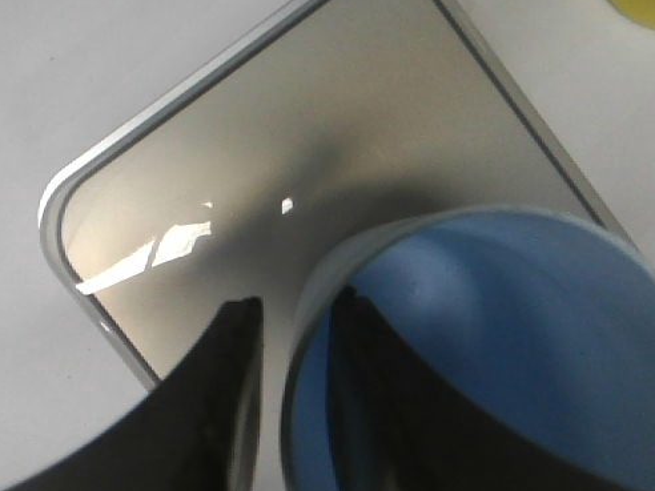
Comparing the surface at (430, 81) and the surface at (549, 260), the more distant object is the surface at (430, 81).
The surface at (297, 100) and the surface at (296, 343) are 9.3 centimetres apart.
The surface at (372, 254) is at a depth of 15.5 centimetres.
Between the surface at (260, 302) and the surface at (297, 100), the one that lies farther from the camera is the surface at (297, 100).
Of the surface at (296, 343) and the surface at (16, 3), the shallower in depth is the surface at (296, 343).
